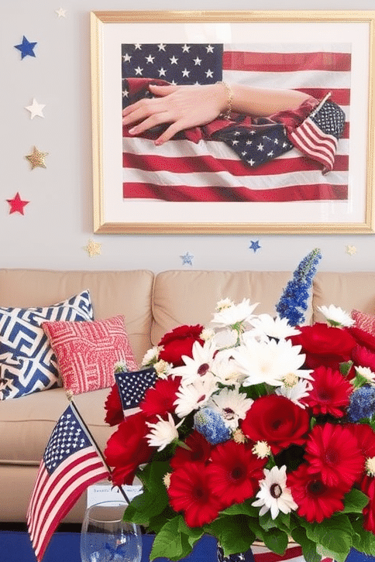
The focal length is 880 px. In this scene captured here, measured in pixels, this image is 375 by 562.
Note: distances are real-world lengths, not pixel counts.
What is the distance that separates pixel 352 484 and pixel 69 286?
9.55 feet

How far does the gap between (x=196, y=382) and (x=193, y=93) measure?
3045mm

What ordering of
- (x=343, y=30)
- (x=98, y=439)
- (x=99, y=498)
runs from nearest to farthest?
(x=99, y=498), (x=98, y=439), (x=343, y=30)

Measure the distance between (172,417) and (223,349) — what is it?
0.10 m

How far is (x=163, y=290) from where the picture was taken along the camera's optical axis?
3.69 metres

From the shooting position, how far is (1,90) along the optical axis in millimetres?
3901

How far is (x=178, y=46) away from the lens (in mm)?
3816

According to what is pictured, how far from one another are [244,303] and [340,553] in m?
0.30

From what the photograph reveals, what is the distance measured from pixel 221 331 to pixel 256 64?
2961 mm

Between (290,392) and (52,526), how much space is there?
0.44 metres

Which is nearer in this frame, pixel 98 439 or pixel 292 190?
pixel 98 439

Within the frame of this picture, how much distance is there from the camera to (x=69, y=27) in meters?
3.86

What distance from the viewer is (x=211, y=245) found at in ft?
12.9

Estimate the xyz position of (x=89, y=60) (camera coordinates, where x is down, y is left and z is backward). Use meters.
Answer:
(-0.96, 0.43, -3.86)

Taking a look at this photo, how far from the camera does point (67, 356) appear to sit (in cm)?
332

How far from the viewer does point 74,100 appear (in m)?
3.89

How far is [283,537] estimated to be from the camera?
0.89 meters

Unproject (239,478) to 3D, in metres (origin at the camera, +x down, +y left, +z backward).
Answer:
(0.20, -0.05, -0.88)

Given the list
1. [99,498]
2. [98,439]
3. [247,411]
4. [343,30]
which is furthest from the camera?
[343,30]

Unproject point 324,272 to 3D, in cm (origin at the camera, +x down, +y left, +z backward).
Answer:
(-4, -59, -378)

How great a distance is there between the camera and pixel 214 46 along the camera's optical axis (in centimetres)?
380

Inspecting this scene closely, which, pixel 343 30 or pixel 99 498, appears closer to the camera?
pixel 99 498

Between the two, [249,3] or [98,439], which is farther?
[249,3]
